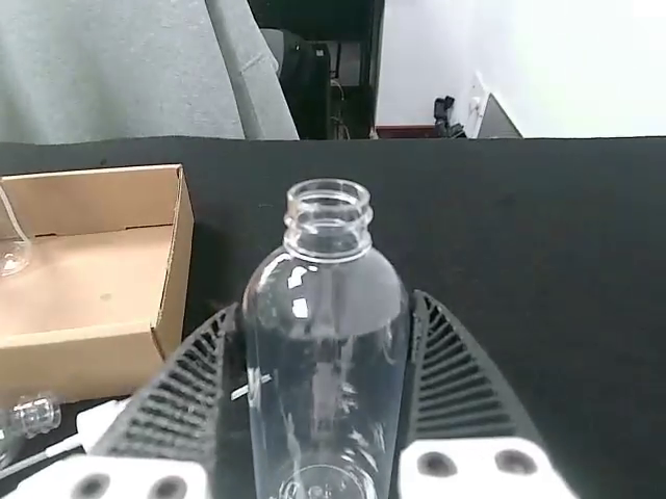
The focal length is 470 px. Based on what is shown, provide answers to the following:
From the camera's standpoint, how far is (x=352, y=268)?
0.365ft

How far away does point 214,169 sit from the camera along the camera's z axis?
40.9 cm

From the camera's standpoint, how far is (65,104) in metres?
0.62

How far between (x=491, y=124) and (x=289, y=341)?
1210mm

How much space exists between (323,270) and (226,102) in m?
0.58

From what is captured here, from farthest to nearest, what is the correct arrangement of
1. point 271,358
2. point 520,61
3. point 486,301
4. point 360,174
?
1. point 520,61
2. point 360,174
3. point 486,301
4. point 271,358

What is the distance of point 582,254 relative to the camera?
12.54 inches

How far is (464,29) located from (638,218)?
131.7cm

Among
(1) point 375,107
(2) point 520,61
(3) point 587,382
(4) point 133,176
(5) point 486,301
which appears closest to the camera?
(3) point 587,382

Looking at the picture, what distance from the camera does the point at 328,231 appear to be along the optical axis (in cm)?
10.9

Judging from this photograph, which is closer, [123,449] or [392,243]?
[123,449]

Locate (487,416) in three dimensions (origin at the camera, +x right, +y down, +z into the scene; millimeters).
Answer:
(29, 32, 87)

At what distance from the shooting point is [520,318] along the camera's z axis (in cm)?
28.1

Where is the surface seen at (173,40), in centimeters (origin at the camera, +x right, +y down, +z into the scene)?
(-19.4, -25.6, 59.6)

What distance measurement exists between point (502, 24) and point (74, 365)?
127.7cm

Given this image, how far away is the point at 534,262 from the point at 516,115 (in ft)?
3.01

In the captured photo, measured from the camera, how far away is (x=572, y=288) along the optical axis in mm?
297

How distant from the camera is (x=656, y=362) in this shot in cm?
25.6

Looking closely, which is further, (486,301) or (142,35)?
(142,35)

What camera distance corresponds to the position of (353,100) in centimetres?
158.7

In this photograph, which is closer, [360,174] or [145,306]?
[145,306]

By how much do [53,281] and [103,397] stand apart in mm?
107

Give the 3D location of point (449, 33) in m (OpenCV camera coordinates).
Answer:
(0.391, -0.673, 1.523)
